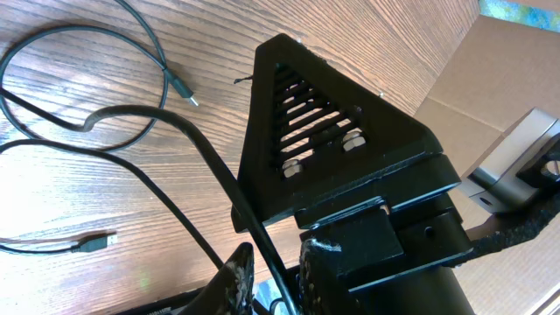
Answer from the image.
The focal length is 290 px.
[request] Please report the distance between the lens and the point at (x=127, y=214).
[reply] 0.350 m
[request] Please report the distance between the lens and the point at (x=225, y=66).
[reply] 0.324 m
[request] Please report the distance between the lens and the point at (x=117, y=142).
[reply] 0.293 m
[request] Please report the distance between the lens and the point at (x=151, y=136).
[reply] 0.314 m
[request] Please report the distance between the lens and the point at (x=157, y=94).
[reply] 0.292 m
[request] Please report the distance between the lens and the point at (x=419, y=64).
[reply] 0.609 m
